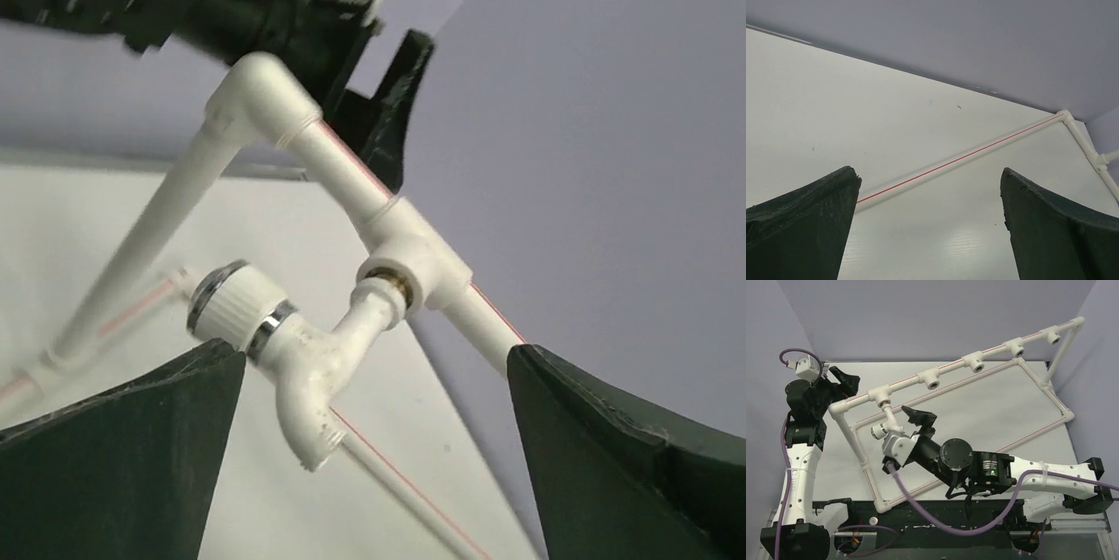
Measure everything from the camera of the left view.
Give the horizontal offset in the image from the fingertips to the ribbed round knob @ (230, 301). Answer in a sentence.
The side offset from the fingertips to the ribbed round knob @ (230, 301) works out to 5.6 cm to the left.
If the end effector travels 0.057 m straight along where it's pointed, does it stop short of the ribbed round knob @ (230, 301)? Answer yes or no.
No
